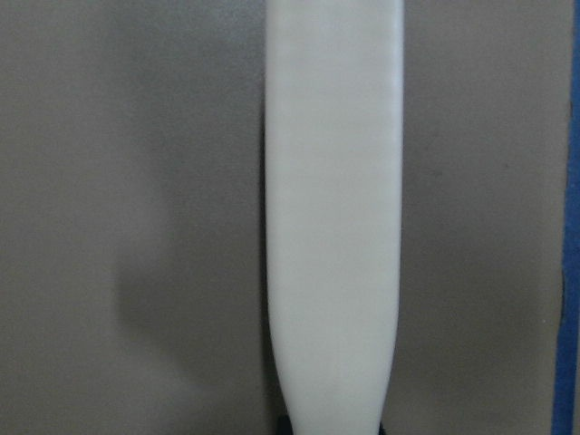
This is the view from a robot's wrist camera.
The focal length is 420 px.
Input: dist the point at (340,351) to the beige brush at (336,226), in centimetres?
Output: 3.7
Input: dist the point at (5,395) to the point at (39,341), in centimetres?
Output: 2.6
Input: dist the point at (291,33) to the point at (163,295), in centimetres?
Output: 11.2
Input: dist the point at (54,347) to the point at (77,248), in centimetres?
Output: 4.1
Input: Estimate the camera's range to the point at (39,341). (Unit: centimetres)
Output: 16.9
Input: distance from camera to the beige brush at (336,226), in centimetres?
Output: 12.5
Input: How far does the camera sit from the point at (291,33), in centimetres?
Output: 12.7
